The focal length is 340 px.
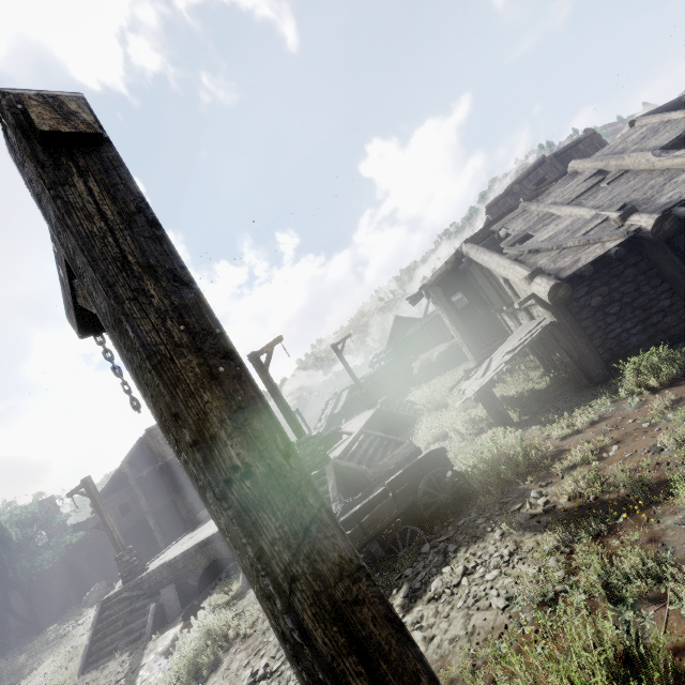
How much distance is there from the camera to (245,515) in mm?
1003

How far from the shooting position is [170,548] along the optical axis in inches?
666

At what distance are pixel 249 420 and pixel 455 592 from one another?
5.42 metres

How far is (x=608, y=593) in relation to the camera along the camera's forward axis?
3.58m

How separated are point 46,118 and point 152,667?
1277 cm

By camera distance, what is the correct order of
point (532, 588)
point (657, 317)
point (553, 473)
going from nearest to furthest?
point (532, 588), point (553, 473), point (657, 317)

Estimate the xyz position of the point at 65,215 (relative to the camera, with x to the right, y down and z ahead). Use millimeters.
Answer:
(-914, -419, 1132)

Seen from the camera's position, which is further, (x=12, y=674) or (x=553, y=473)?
(x=12, y=674)

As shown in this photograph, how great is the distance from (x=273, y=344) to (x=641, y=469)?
401 inches

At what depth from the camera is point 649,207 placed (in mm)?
8430

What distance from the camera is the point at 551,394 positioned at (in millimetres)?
9836

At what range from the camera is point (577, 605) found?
364cm

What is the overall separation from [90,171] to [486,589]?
596cm

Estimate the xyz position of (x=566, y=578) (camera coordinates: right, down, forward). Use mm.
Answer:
(2559, 2693, 3908)

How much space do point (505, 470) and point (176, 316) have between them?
7.28 m

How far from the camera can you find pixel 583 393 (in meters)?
8.21

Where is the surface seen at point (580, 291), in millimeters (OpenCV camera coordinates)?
(6214, -1327, 8938)

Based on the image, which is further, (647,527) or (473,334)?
(473,334)

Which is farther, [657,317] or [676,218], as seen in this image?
[657,317]

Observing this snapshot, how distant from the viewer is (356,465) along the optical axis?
36.0ft

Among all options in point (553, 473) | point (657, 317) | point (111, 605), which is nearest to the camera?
point (553, 473)

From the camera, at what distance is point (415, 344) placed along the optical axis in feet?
143

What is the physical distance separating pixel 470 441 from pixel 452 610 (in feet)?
20.1
